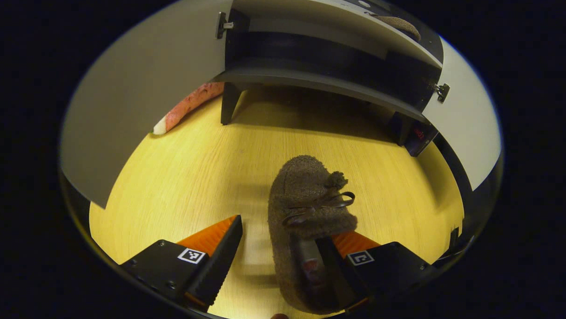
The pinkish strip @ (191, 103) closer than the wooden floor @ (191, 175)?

No.

